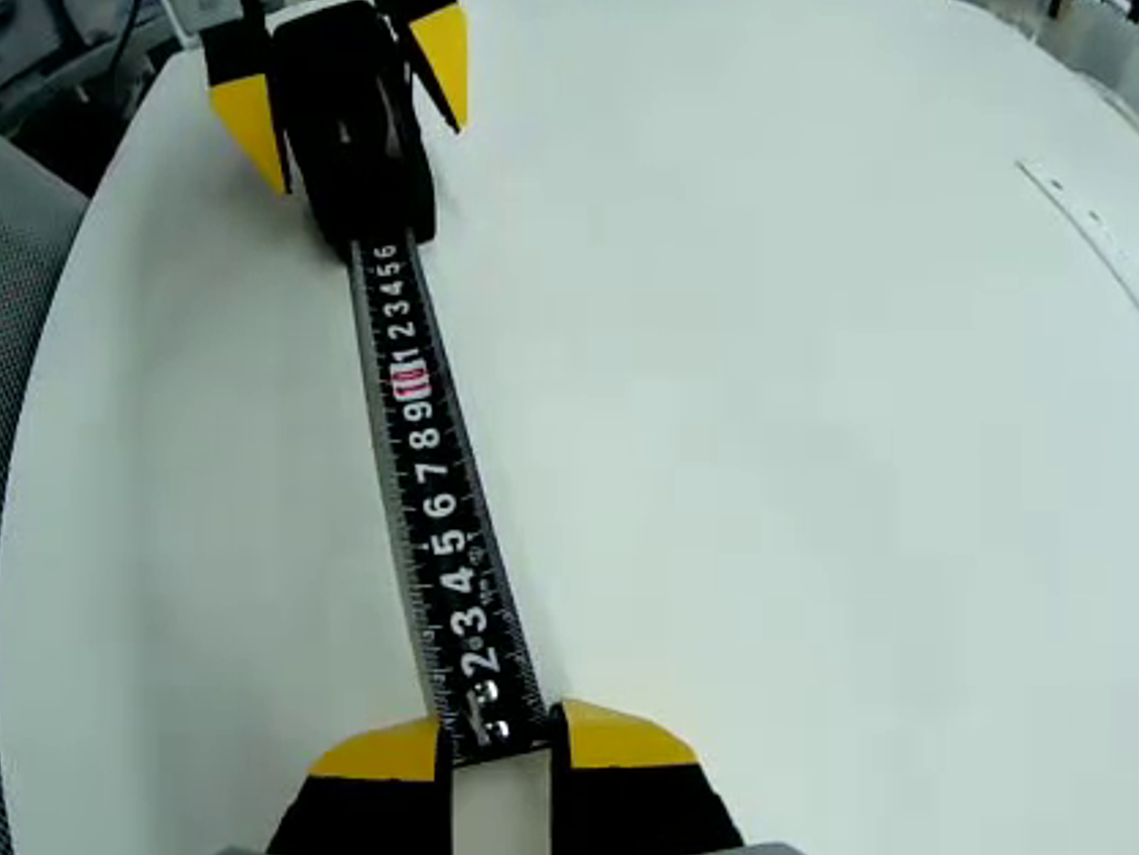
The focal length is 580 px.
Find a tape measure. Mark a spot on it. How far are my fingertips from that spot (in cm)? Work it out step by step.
Where the fingertips would meet: at (527, 707), depth ≈ 12.5 cm
Tape measure: at (460, 602), depth ≈ 13.1 cm
Forward = object depth - fingertip depth = 13.1 - 12.5 = 0.6 cm
Right of the fingertips ≈ -1.6 cm
Down from the fingertips ≈ -2.5 cm
Total distance = sqrt(forward^2 + right^2 + down^2) = sqrt(0.6^2 + (-1.6)^2 + (-2.5)^2) = 3.0 cm
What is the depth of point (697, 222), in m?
0.202
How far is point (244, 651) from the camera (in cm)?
13.7
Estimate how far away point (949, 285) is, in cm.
18.2
